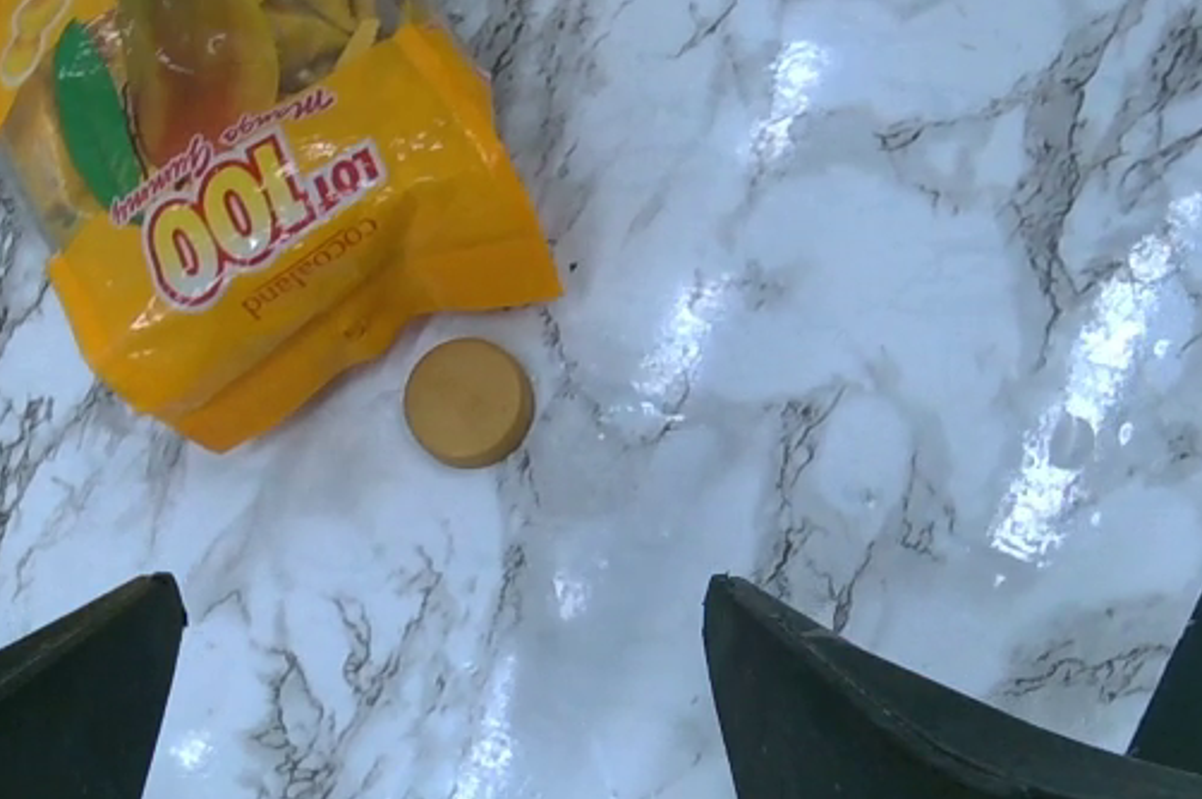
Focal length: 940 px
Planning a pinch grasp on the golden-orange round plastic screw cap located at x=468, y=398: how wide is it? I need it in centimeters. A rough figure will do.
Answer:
I'd say 4 cm.
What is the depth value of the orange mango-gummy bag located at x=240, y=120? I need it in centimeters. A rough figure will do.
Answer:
I'd estimate 25 cm.
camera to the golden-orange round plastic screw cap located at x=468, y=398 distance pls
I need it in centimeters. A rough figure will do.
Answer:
29 cm or so.
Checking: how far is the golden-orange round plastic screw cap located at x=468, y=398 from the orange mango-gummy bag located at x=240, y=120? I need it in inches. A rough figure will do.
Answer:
Looks like 4 in.
